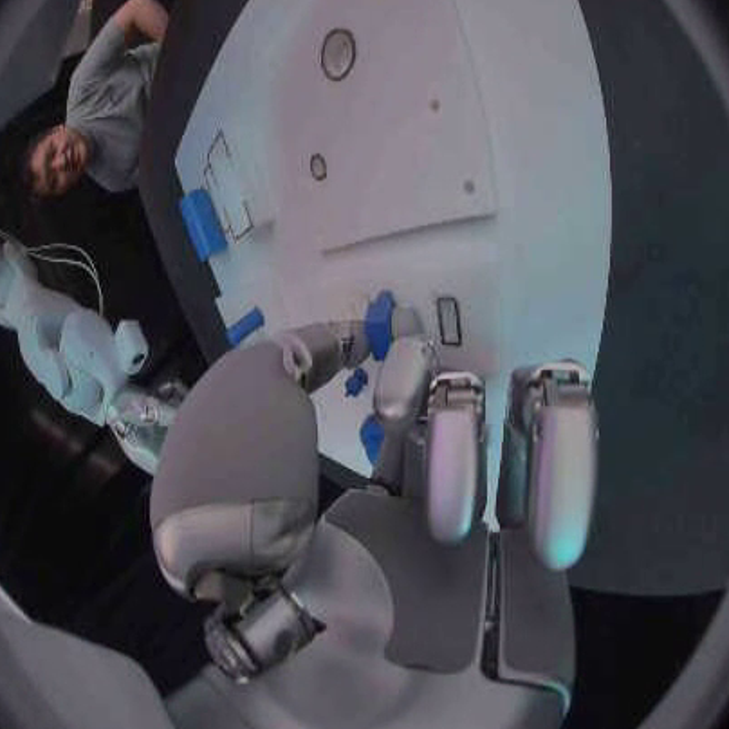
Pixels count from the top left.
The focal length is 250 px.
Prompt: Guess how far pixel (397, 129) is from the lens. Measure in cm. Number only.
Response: 8.6

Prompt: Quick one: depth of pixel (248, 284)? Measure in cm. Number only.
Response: 22.5

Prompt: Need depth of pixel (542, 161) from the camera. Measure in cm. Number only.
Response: 6.7

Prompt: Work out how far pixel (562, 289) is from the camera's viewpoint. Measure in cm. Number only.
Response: 8.5

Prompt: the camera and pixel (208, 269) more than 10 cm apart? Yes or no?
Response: Yes.

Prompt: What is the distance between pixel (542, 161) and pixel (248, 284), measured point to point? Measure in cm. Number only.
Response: 24.5

